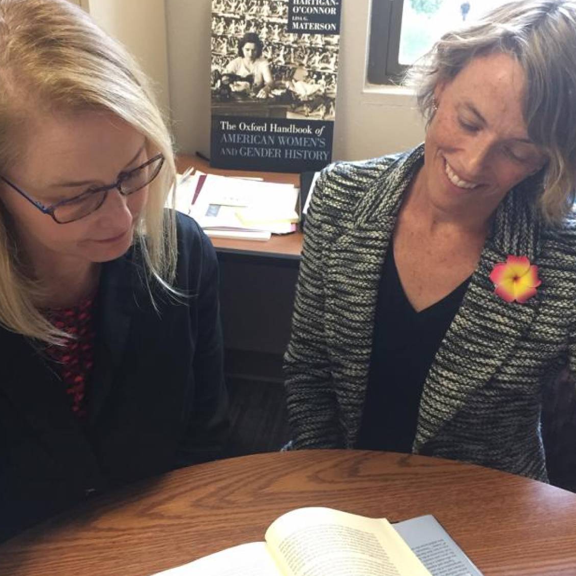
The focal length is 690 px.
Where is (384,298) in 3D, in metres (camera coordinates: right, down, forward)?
(0.17, 0.02, 1.20)

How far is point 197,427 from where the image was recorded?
1.25 m

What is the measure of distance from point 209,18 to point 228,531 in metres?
1.51

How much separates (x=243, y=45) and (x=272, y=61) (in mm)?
90

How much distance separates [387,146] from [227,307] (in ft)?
2.57

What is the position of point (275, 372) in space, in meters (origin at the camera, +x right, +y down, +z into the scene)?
(-0.04, 0.30, 2.49)

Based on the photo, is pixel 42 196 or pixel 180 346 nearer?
pixel 42 196

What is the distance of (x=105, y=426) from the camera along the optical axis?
41.7 inches

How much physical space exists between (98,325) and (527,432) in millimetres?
768

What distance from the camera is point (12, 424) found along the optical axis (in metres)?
0.95

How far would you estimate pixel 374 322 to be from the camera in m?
1.20

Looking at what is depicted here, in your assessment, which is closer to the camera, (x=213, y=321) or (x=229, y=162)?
(x=213, y=321)

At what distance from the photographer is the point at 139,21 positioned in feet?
5.92

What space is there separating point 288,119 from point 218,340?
936mm

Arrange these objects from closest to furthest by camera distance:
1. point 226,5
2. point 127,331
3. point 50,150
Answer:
point 50,150, point 127,331, point 226,5

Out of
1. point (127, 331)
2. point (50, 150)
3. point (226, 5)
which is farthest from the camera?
point (226, 5)

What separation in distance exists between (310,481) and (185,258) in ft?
1.28

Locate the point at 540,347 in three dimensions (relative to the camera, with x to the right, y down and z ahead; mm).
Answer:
(396, 93, 1098)

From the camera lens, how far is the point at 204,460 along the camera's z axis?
4.09 ft

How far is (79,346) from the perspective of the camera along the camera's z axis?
1021mm

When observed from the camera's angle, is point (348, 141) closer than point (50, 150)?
No

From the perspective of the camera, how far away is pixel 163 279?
3.48 feet

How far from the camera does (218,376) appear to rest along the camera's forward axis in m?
1.23
